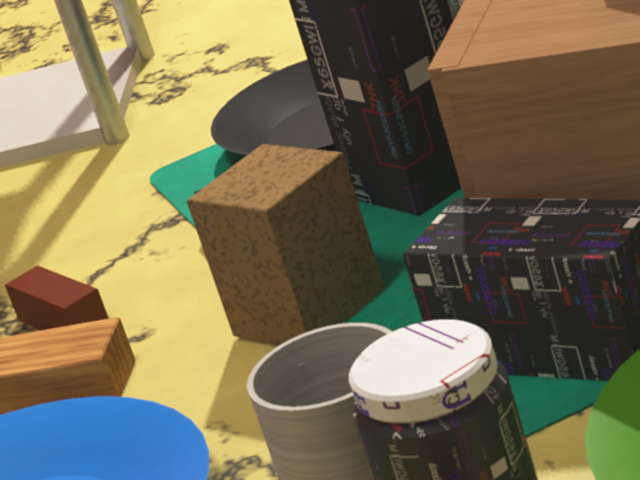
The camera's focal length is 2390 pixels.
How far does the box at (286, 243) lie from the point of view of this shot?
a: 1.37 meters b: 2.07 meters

a: 1.37 meters

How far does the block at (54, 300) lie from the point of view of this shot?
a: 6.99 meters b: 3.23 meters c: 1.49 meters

c: 1.49 meters

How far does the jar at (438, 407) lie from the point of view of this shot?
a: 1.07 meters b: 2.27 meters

a: 1.07 meters

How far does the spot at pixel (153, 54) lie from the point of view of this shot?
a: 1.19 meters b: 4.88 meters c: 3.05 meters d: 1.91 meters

d: 1.91 meters

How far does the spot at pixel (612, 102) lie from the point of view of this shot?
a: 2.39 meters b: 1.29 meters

b: 1.29 meters

